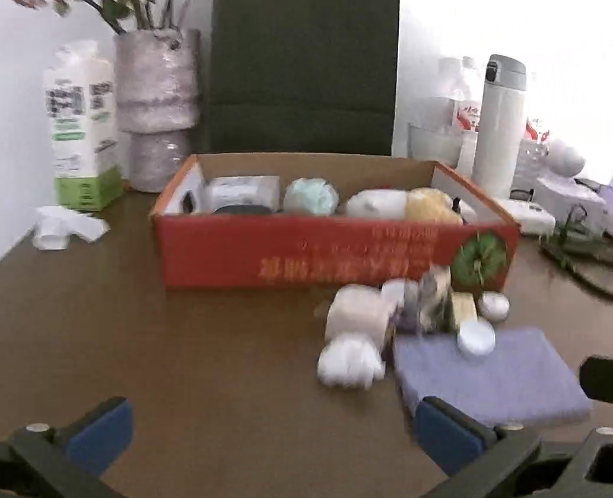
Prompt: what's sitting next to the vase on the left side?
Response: a white and green carton is next to the vase.

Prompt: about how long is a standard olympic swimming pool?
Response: 50 metres

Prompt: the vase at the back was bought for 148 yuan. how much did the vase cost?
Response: 148 yuan

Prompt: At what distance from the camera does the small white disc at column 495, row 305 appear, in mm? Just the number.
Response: 368

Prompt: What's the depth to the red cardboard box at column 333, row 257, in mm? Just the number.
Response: 377

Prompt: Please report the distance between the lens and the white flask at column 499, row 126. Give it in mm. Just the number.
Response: 568

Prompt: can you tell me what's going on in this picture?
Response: a robot gripper faces a table with an open red box of assorted items, a folded cloth, some small objects, a vase and a few bottles.

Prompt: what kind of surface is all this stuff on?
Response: a brown tabletop

